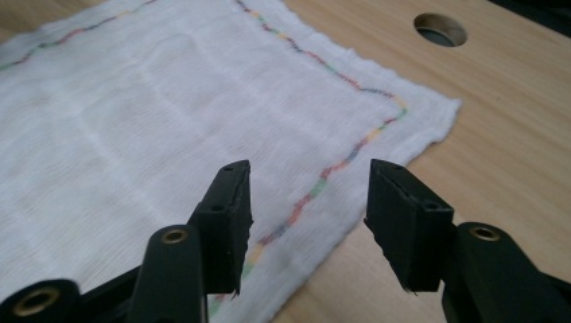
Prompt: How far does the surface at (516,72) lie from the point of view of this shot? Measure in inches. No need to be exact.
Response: 10 inches

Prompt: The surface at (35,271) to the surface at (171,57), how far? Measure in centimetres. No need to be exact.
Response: 16 centimetres

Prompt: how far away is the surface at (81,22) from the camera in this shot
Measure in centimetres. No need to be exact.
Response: 23 centimetres

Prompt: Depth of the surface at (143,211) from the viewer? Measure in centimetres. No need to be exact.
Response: 15 centimetres

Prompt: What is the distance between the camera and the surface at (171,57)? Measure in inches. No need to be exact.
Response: 9 inches

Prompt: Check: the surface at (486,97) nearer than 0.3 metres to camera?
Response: Yep

